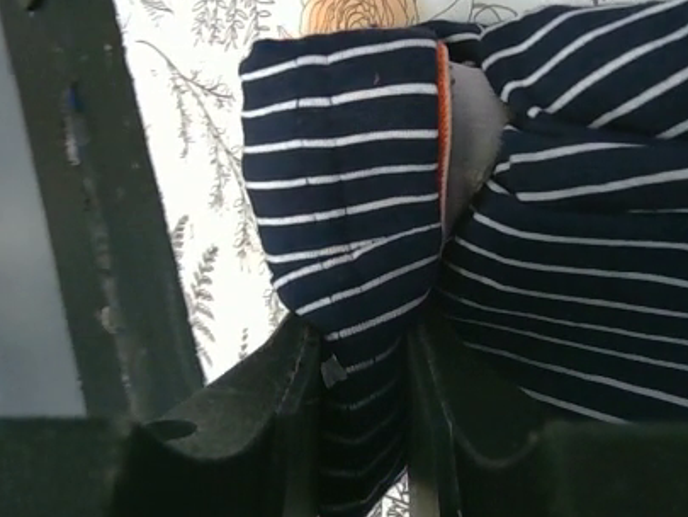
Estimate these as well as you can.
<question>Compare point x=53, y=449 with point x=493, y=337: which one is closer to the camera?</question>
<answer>Point x=53, y=449.</answer>
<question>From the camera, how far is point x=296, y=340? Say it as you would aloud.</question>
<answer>Eleven centimetres.</answer>
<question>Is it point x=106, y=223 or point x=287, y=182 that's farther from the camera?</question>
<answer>Point x=106, y=223.</answer>
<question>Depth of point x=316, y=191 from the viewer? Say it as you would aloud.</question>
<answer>Eleven centimetres.</answer>
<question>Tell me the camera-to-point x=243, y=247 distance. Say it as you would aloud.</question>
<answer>Twenty-one centimetres.</answer>
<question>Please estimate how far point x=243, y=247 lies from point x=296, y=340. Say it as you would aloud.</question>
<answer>Ten centimetres.</answer>
